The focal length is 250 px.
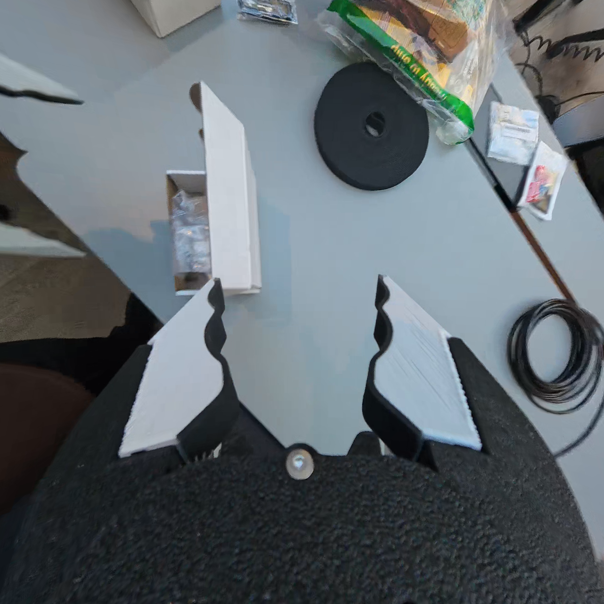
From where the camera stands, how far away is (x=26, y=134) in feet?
1.09

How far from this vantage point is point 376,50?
373 mm

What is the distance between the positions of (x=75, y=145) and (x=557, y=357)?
882 millimetres

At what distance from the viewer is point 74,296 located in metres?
0.99

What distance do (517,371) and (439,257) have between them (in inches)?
10.29

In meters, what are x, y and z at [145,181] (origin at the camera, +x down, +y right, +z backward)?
(-0.168, -0.218, -0.353)

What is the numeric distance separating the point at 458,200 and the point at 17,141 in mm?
658

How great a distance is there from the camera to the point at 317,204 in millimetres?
401

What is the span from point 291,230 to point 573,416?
0.68 m

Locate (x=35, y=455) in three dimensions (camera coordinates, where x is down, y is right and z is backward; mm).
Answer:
(143, -248, -236)

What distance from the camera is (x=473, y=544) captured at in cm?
4.2

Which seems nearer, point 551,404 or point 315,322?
point 315,322

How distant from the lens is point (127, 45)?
0.35m

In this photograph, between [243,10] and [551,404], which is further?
[551,404]

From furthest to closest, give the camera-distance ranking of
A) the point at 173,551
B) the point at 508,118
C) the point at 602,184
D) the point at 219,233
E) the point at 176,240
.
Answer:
the point at 602,184
the point at 508,118
the point at 176,240
the point at 219,233
the point at 173,551

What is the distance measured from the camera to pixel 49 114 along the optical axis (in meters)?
0.33

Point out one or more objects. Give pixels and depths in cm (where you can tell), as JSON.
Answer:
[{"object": "green strip", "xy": [406, 56], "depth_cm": 36.8}, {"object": "coiled black cable", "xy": [555, 356]}, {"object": "bag", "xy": [191, 228], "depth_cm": 32.6}]

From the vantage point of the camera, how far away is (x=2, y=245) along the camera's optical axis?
170 millimetres
